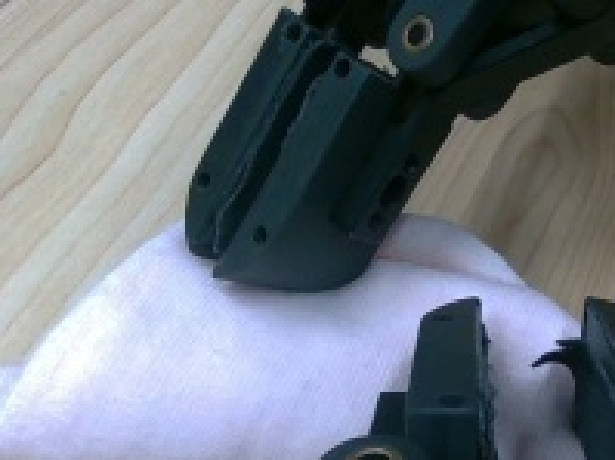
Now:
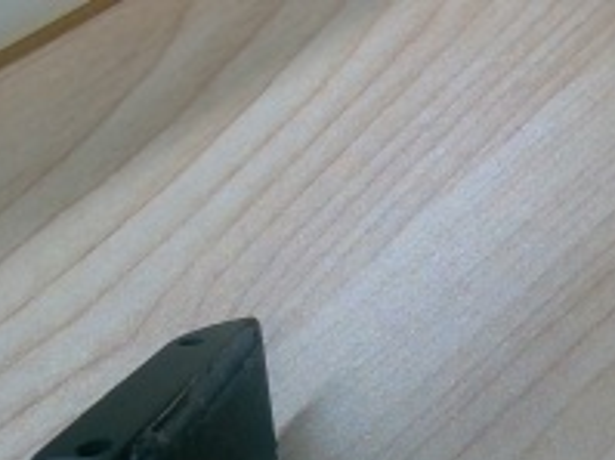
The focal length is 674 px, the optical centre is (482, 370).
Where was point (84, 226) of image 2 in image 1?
out of view
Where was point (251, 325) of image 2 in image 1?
on the gripper
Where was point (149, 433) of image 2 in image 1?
on the gripper
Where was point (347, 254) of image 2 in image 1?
out of view
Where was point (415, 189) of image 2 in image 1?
out of view
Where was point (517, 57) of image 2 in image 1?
out of view
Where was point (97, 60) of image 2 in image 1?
out of view
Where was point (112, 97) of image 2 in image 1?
out of view
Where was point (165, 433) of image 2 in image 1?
on the gripper
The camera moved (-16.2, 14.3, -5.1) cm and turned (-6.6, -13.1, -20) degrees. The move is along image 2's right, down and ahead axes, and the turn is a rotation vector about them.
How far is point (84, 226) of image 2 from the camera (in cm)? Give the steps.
Match in image 1: out of view, so can't triangulate
Estimated depth: about 11.9 cm
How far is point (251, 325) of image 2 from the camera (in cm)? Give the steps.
Match in image 1: it moves with the camera, so can't triangulate
Estimated depth: about 8.8 cm
